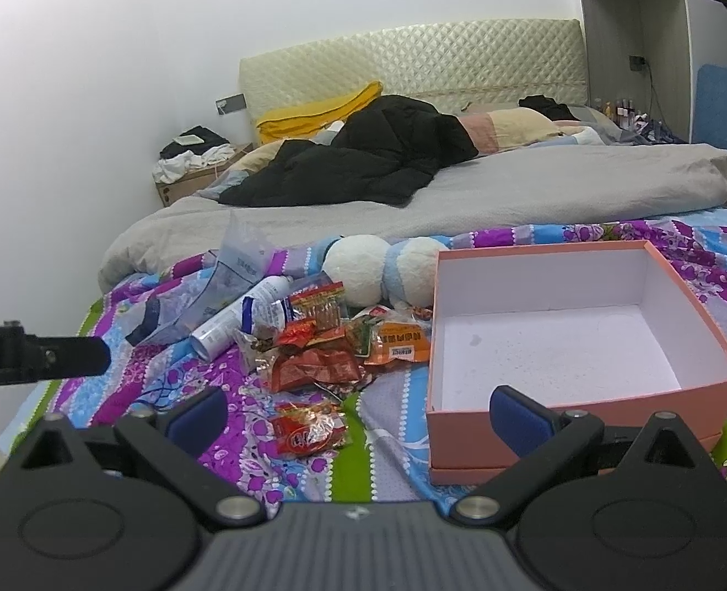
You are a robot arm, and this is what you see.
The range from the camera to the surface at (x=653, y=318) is 0.494 m.
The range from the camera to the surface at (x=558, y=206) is 0.762 m.
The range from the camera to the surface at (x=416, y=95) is 1.841 m.
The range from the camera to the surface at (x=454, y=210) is 0.815 m.
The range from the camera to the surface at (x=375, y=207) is 0.925 m.
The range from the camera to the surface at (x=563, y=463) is 0.067 m.
